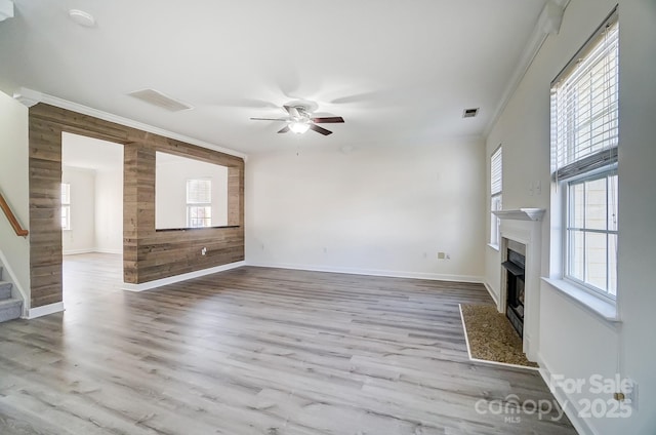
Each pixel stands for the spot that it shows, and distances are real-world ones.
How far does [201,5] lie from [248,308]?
131 inches

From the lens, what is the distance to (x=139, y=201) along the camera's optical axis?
4.59m

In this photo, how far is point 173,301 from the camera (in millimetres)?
4109

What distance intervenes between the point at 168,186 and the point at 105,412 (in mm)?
7373

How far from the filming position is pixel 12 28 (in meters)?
2.19

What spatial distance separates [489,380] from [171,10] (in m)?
3.62

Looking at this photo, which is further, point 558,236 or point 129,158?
point 129,158

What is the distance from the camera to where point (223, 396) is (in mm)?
1957

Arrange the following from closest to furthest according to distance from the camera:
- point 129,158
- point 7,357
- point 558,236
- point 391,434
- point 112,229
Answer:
point 391,434
point 558,236
point 7,357
point 129,158
point 112,229

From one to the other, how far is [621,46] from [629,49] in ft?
0.27

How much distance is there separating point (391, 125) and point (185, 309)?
13.6 feet

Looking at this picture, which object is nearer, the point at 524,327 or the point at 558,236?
the point at 558,236

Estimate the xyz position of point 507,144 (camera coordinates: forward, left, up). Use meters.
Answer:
(3.33, -2.16, 0.88)

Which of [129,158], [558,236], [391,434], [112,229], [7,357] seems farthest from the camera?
[112,229]

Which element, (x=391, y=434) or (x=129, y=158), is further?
(x=129, y=158)

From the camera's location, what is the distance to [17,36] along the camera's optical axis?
7.53 ft

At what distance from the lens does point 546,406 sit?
1835 mm

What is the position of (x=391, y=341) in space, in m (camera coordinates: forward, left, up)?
(2.82, -0.64, -1.25)

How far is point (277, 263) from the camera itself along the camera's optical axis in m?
6.75

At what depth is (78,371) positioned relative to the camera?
2.25 metres

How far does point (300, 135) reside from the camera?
17.5ft

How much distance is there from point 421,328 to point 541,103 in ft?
8.03

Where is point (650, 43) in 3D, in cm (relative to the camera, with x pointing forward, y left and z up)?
(112, -130, 70)
